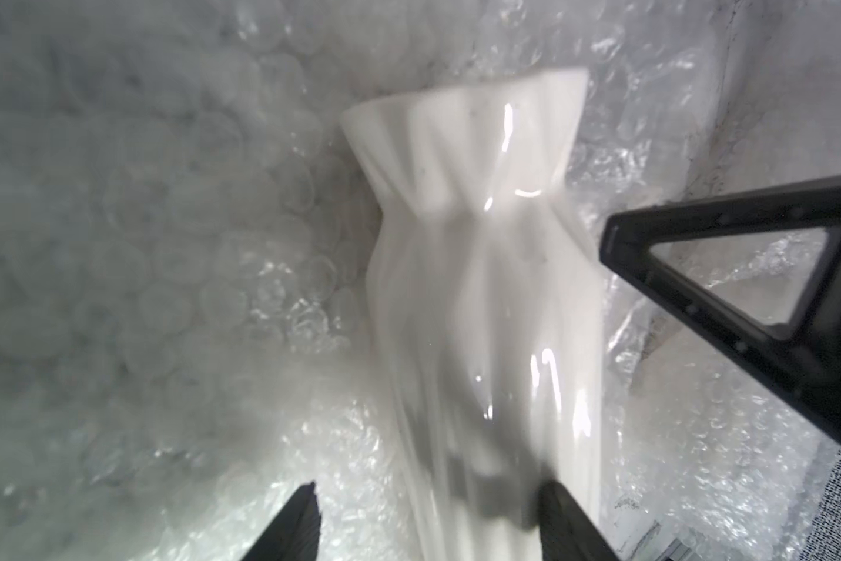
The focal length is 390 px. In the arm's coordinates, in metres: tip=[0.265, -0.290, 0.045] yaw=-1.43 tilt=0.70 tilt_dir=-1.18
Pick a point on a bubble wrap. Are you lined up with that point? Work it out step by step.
Bubble wrap: at (111, 219)
Going straight down, the gripper lands at: (349, 431)
Offset right in the picture ≈ -0.045 m
Offset up in the picture ≈ 0.065 m
Picture right, in the arm's axes = (cos(yaw), sin(yaw)) = (cos(-1.43), sin(-1.43)) = (0.140, -0.990)
Picture up, in the arm's axes = (-sin(yaw), cos(yaw)) = (0.990, 0.140)
Move = offset right × picture right + offset up × picture up = -0.045 × (0.140, -0.990) + 0.065 × (0.990, 0.140) = (0.058, 0.054) m
Target = tip + move = (0.265, -0.290) + (0.058, 0.054) = (0.323, -0.236) m
Length of the move = √(0.058² + 0.054²) = 0.079 m
Lined up (within 0.02 m)? 0.079 ≥ 0.02, so no
